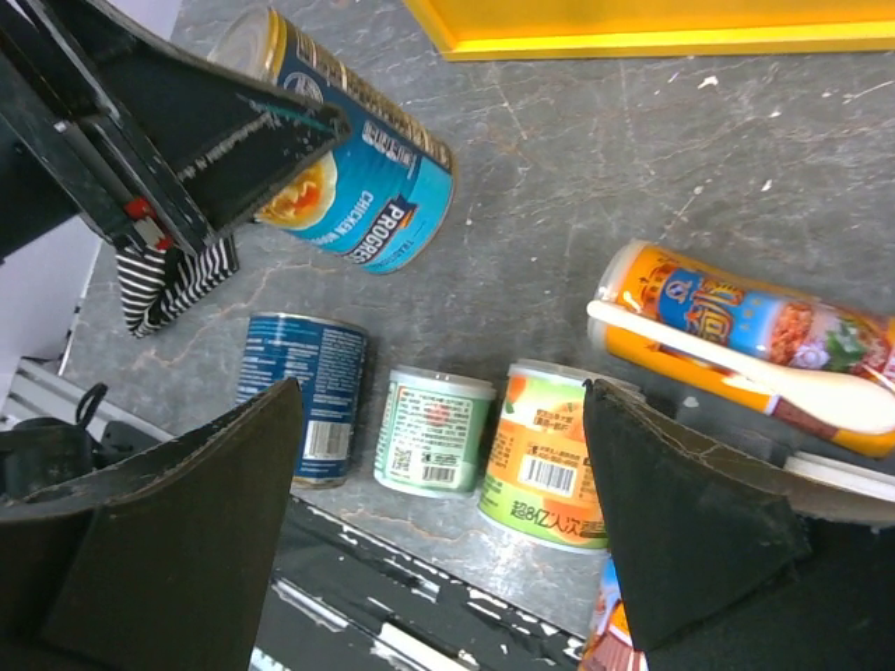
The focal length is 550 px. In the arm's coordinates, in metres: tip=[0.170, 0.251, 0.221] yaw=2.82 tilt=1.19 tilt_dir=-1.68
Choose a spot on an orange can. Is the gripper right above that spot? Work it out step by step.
Orange can: pixel (778, 325)
Going straight down, the gripper lands at: (606, 441)
Offset right in the picture ≈ 0.094 m
Offset up in the picture ≈ 0.045 m
Picture right, in the arm's axes = (cos(yaw), sin(yaw)) = (cos(2.82), sin(2.82)) = (-0.949, 0.316)
Picture up, in the arm's axes = (-sin(yaw), cos(yaw)) = (-0.316, -0.949)
Move = offset right * picture right + offset up * picture up = 0.094 * (-0.949, 0.316) + 0.045 * (-0.316, -0.949) = (-0.103, -0.013) m
Goal = tip + move = (0.170, 0.251) + (-0.103, -0.013) = (0.067, 0.238) m
Length of the move = sqrt((-0.103)^2 + (-0.013)^2) = 0.104 m
Lined up (within 0.02 m)? 0.104 >= 0.02, so no
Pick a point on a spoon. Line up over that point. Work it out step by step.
Spoon: pixel (846, 401)
Going straight down, the gripper lands at: (606, 441)
Offset right in the picture ≈ 0.114 m
Offset up in the picture ≈ 0.009 m
Picture right, in the arm's axes = (cos(yaw), sin(yaw)) = (cos(2.82), sin(2.82)) = (-0.949, 0.316)
Picture up, in the arm's axes = (-sin(yaw), cos(yaw)) = (-0.316, -0.949)
Move = offset right * picture right + offset up * picture up = 0.114 * (-0.949, 0.316) + 0.009 * (-0.316, -0.949) = (-0.111, 0.027) m
Goal = tip + move = (0.170, 0.251) + (-0.111, 0.027) = (0.059, 0.278) m
Length of the move = sqrt((-0.111)^2 + 0.027^2) = 0.114 m
Lined up before the move (within 0.02 m)? 0.114 >= 0.02, so no
